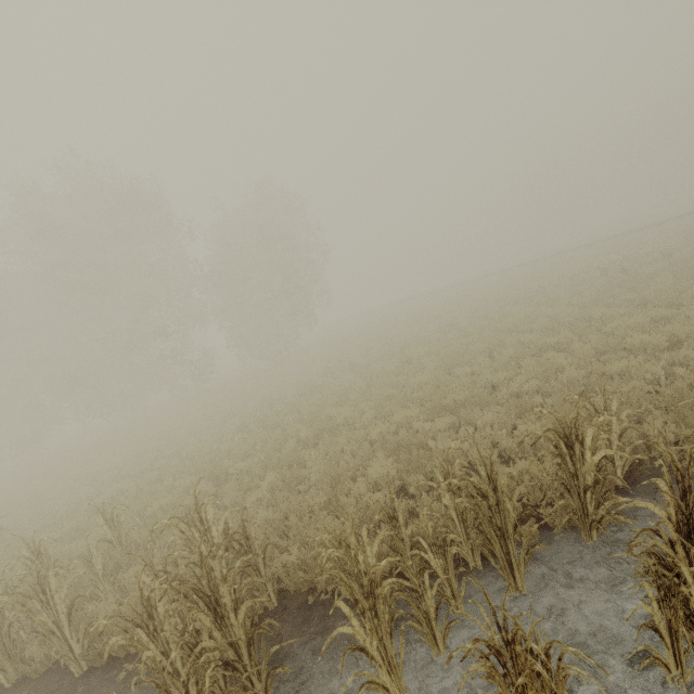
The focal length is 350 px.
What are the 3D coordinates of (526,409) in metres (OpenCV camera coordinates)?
(3.84, 1.34, 7.43)

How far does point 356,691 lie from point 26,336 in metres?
32.7

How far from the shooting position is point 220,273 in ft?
85.4

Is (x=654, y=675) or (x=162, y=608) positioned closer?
(x=654, y=675)

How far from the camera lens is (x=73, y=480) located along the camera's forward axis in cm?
1461

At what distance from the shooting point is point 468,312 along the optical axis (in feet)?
67.7

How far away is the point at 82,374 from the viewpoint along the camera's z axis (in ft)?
75.9

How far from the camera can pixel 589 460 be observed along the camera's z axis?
393cm

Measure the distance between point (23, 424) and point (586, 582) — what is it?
33.6m

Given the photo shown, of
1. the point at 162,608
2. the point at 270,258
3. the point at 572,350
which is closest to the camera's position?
the point at 162,608

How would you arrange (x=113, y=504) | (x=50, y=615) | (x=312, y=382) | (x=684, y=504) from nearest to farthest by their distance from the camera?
(x=684, y=504)
(x=50, y=615)
(x=113, y=504)
(x=312, y=382)

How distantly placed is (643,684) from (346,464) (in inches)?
209

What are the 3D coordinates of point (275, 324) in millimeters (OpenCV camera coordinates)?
(-6198, -1940, 30281)

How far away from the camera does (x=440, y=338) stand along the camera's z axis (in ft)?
56.3

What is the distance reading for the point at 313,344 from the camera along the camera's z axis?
33406 mm

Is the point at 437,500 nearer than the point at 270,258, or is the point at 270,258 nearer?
the point at 437,500

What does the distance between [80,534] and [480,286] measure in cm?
3251

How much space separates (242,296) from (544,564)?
25.4 m

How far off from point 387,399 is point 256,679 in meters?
7.09

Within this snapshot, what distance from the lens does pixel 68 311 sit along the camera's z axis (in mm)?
24125

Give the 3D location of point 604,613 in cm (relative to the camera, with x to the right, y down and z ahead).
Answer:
(266, 275, 358)

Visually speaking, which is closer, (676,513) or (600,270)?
(676,513)
